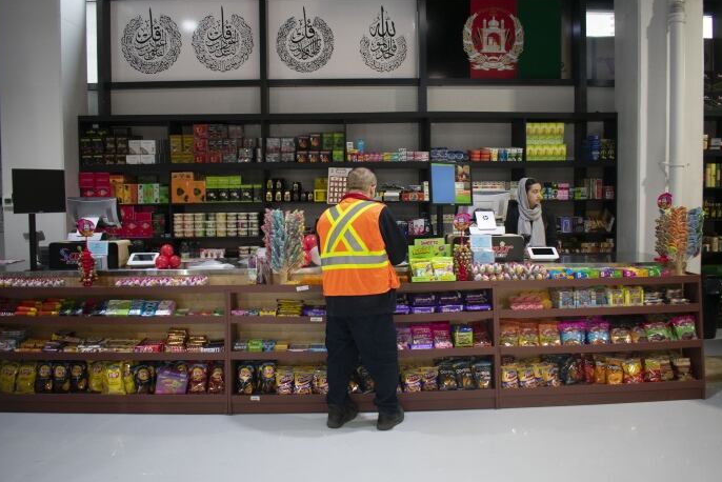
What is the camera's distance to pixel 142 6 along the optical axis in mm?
7481

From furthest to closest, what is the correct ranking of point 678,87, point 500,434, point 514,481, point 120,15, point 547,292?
point 120,15, point 678,87, point 547,292, point 500,434, point 514,481

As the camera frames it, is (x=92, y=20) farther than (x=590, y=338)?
Yes

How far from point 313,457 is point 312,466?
0.12 metres

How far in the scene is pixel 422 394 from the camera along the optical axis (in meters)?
4.03

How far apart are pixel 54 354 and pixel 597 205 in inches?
249

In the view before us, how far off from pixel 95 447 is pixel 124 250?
1.66 m

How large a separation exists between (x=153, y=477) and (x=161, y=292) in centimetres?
138

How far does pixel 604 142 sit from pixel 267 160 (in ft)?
13.4

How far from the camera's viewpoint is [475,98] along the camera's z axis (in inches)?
292

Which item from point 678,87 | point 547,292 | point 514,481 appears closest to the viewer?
point 514,481

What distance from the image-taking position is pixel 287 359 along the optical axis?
13.4 feet

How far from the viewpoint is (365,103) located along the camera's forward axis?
7415mm

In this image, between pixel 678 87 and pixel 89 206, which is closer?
pixel 89 206

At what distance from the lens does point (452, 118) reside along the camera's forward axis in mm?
7053

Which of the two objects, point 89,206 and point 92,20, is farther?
point 92,20

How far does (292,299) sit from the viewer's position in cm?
420

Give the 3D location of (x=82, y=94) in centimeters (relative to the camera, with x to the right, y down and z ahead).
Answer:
(-344, -181, 724)

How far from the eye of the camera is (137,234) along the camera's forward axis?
702cm

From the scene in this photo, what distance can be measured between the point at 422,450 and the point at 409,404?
2.07 feet

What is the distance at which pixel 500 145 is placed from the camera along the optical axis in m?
7.45

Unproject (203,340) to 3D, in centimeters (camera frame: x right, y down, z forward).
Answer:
(-110, 70, 413)

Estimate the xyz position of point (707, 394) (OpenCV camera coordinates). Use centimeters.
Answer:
(255, 113, 428)
